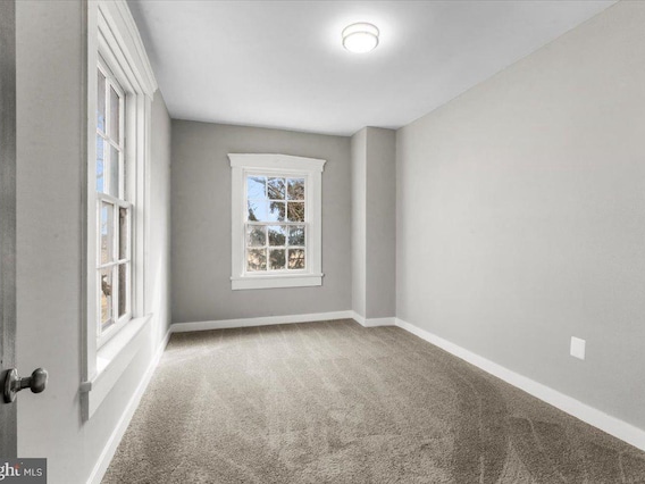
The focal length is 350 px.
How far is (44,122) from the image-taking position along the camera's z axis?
1253 millimetres

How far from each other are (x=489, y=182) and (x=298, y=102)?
81.0 inches

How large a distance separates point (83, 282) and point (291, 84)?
2485 millimetres

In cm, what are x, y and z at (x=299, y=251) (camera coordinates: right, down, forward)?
(-31, 13, 481)

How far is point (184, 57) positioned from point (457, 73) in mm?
2229

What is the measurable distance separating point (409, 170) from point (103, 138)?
323 centimetres

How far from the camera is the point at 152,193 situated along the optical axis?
9.66ft

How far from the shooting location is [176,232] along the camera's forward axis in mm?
4251

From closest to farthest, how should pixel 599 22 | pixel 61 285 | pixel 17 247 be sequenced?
pixel 17 247
pixel 61 285
pixel 599 22

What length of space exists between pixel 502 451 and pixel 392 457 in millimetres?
604

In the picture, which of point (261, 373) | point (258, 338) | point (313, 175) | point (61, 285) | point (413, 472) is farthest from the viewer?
point (313, 175)

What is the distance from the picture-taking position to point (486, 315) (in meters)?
3.08

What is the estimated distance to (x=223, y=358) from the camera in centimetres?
335

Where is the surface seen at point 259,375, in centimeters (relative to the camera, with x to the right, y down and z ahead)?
(-52, 111, 294)

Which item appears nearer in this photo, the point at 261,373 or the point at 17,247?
the point at 17,247

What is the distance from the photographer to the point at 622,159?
2037mm

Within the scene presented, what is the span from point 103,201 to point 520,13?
9.14 ft

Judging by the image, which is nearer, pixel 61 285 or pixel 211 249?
pixel 61 285

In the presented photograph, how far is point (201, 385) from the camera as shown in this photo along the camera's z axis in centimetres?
276

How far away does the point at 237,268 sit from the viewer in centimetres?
449

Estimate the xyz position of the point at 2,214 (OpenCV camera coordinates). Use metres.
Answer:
(-0.62, -0.05, 0.70)

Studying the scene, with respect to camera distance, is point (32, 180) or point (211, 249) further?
point (211, 249)

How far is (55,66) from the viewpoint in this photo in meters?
1.31
